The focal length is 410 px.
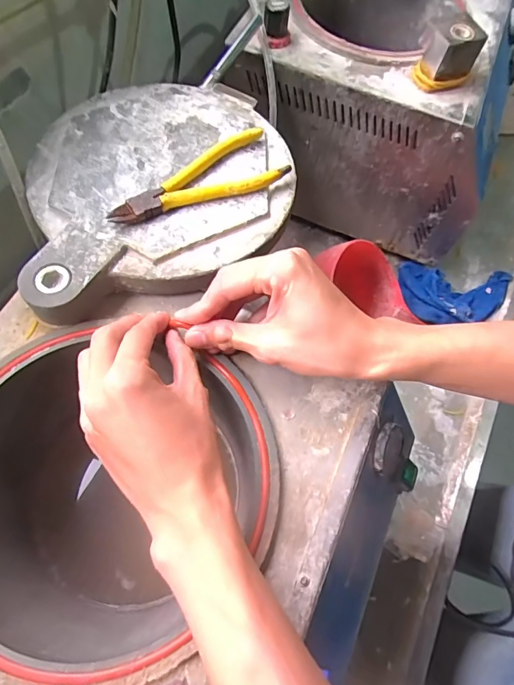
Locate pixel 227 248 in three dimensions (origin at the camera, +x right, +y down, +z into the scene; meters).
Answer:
(-0.024, -0.075, 0.328)

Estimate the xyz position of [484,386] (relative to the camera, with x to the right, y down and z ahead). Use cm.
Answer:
(14.9, 2.9, 27.0)

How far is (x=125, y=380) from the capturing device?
22.5 centimetres

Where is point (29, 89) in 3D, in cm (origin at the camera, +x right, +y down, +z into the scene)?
(-22.4, -25.0, 40.8)

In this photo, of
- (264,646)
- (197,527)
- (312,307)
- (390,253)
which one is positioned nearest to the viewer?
(264,646)

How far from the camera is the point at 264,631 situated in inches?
7.73

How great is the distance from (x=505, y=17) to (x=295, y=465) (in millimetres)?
638

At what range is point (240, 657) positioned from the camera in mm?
192

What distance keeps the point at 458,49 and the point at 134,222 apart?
1.247 feet

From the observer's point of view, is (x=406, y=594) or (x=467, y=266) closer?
(x=406, y=594)

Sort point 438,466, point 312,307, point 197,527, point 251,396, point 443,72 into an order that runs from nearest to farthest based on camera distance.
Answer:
1. point 197,527
2. point 312,307
3. point 251,396
4. point 443,72
5. point 438,466

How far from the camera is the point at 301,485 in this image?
284mm

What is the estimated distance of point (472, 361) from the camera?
0.26 meters

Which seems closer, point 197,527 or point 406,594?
point 197,527

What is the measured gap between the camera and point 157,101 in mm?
384

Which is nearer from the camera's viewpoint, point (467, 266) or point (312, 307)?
point (312, 307)

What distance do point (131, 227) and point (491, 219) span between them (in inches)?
24.43

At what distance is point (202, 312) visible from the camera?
279 millimetres

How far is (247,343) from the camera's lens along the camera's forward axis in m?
0.28

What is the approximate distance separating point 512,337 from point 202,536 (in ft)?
0.74

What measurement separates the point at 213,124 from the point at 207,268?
15.5cm

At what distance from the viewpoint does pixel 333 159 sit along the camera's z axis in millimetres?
545

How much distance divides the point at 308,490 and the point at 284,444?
34 mm
